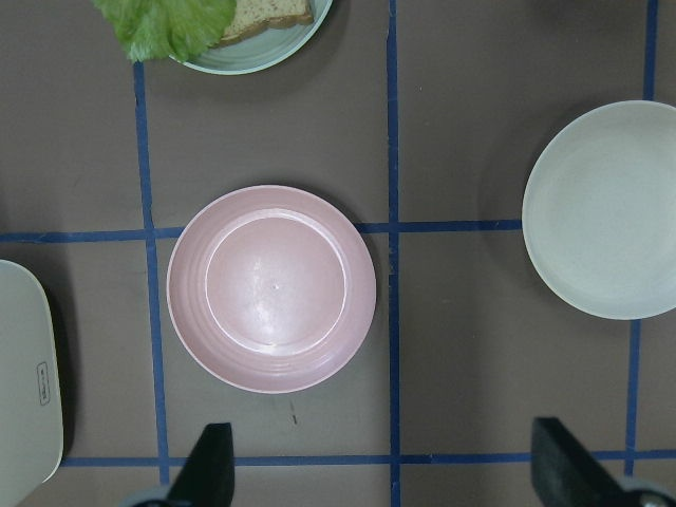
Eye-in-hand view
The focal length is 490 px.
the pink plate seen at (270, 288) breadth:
20.1 cm
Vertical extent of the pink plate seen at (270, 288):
2.0 cm
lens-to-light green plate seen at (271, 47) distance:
45.7 cm
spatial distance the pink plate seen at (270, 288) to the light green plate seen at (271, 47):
23.0 cm
